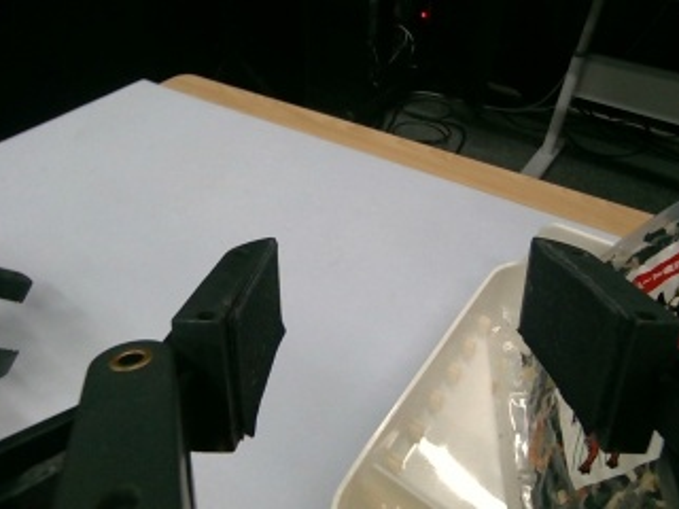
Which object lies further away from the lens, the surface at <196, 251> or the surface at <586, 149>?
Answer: the surface at <586, 149>
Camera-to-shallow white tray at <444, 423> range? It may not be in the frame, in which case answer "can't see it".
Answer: 30 cm
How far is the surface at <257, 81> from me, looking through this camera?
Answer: 164 cm
